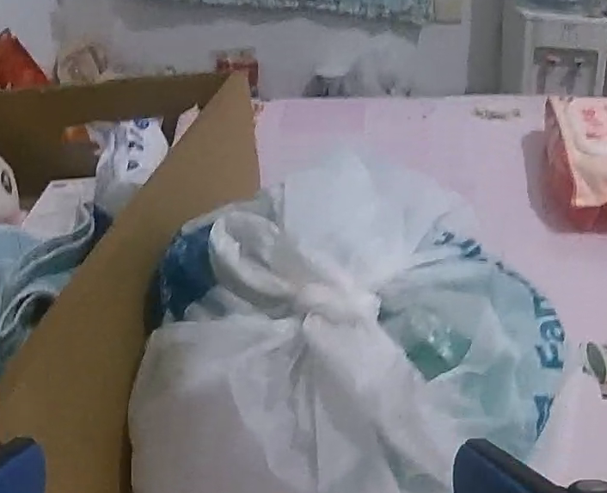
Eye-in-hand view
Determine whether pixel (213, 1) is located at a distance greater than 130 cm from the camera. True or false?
True.
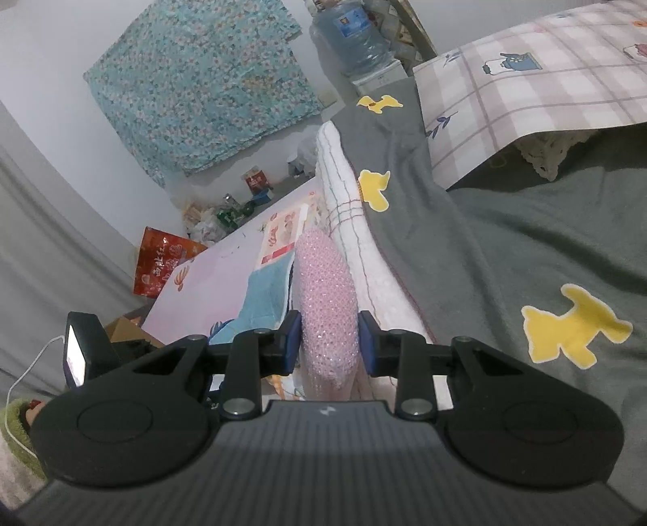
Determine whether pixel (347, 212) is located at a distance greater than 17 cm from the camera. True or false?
True.
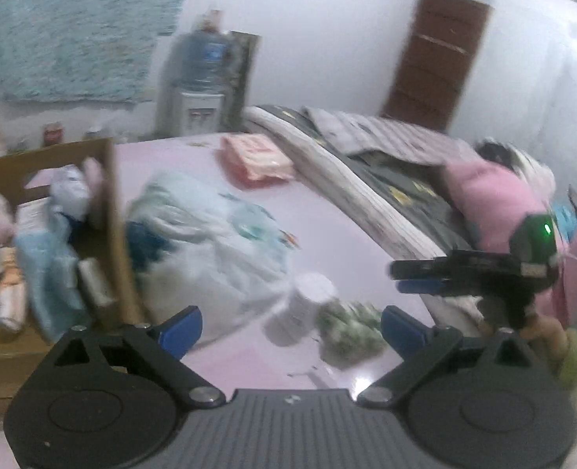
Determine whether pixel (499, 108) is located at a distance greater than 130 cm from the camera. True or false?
True.
